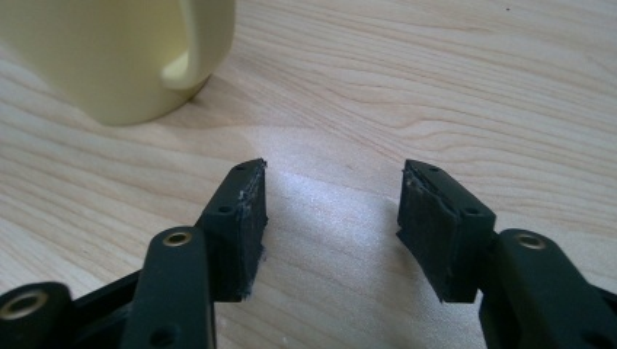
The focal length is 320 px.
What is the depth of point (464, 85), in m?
0.140
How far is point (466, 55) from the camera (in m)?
0.149
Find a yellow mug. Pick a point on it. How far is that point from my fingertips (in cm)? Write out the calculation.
Where the fingertips would meet: pixel (332, 192), depth ~ 11.2 cm
Yellow mug: pixel (127, 54), depth ~ 10.4 cm
Forward = object depth - fingertip depth = 10.4 - 11.2 = -0.8 cm
Right of the fingertips ~ -6.8 cm
Down from the fingertips ~ -4.6 cm
Total distance = sqrt(forward**2 + right**2 + down**2) = sqrt((-0.8)**2 + (-6.8)**2 + (-4.6)**2) = 8.2 cm
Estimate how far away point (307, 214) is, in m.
0.111
